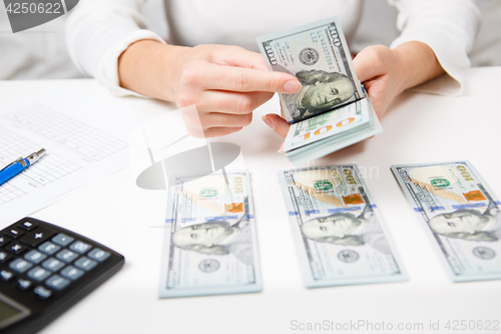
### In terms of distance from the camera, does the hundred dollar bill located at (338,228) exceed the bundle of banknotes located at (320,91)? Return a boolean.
False

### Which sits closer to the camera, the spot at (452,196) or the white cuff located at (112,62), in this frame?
The spot at (452,196).

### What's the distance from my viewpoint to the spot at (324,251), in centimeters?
43.4 cm.

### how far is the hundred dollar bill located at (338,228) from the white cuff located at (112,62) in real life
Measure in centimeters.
36.4 cm.

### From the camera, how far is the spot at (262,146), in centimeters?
57.5 cm.

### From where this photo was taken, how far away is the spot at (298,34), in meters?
0.512 m.

